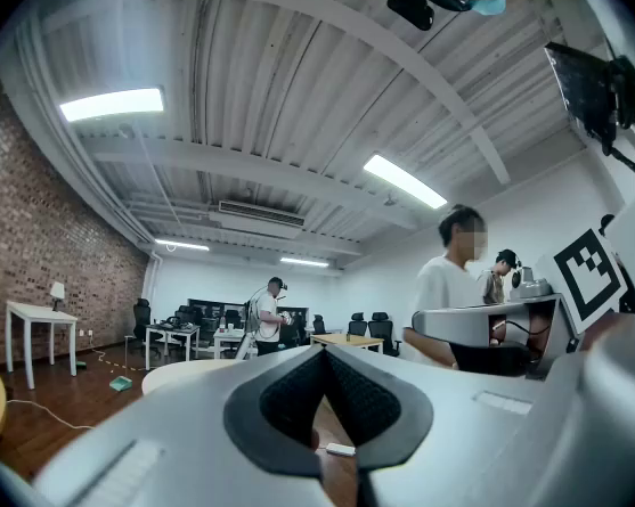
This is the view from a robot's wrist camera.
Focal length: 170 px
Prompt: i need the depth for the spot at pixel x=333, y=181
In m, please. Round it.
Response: 2.40 metres

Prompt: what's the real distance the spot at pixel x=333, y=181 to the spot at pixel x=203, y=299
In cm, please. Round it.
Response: 470 centimetres

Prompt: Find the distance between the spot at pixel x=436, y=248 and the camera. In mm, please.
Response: 2744 millimetres

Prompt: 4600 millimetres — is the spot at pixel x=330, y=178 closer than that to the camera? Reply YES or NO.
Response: YES

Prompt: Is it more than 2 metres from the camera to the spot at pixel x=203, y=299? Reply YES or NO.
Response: YES

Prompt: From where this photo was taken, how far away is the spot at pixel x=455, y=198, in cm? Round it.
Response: 229 centimetres

